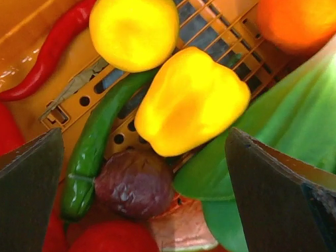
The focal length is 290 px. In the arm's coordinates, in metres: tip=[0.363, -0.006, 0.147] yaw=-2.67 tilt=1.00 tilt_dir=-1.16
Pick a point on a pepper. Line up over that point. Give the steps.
Pepper: pixel (191, 102)
Going straight down, the gripper lands at: (136, 132)
Error right in the image ~ 0.039 m
Error up in the image ~ 0.022 m
Image right, in the arm's axes = (cos(yaw), sin(yaw)) = (cos(-2.67), sin(-2.67)) = (-0.891, -0.454)
Image up, in the arm's axes = (-sin(yaw), cos(yaw)) = (0.454, -0.891)
Move = error right * image right + error up * image up = 0.039 * (-0.891, -0.454) + 0.022 * (0.454, -0.891) = (-0.025, -0.037) m
New position = tip + move = (0.363, -0.006) + (-0.025, -0.037) = (0.338, -0.043) m
Length of the move = sqrt((-0.025)**2 + (-0.037)**2) = 0.045 m
Lined up before moving (within 0.02 m)? 0.045 >= 0.02, so no
